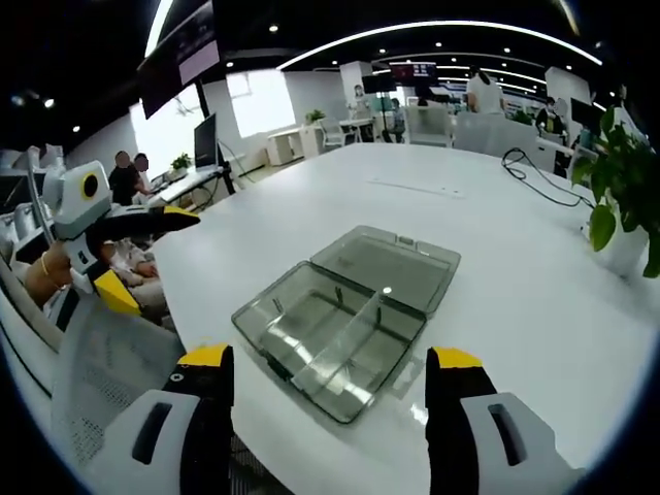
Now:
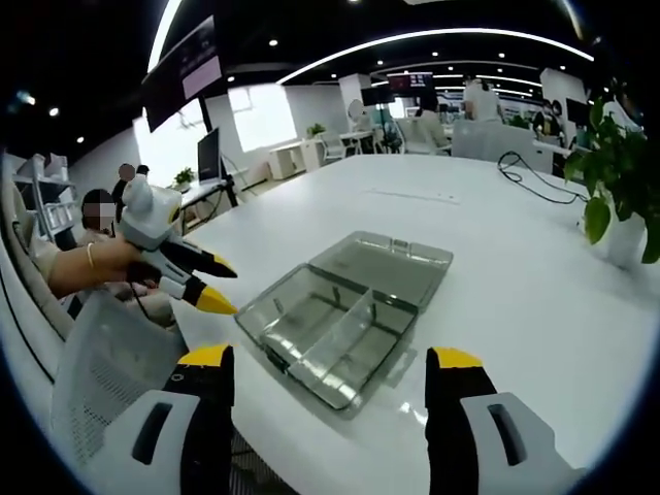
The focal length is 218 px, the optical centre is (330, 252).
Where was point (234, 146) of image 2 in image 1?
[232, 132]
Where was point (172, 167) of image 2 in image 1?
[169, 154]
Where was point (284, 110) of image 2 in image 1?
[283, 96]
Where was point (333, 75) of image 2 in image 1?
[334, 62]
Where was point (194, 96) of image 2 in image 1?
[191, 81]
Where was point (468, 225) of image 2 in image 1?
[474, 222]
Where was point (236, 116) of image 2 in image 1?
[234, 101]
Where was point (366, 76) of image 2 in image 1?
[368, 64]
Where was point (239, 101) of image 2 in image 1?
[238, 87]
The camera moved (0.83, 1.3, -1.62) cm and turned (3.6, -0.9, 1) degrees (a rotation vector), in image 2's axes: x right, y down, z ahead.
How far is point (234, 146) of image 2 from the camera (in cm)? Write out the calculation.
In image 1: (232, 132)
Lens distortion: too large to triangulate
Estimated depth ~ 419.3 cm
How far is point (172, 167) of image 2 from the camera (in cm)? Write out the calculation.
In image 1: (169, 154)
Lens distortion: too large to triangulate
Estimated depth ~ 331.0 cm
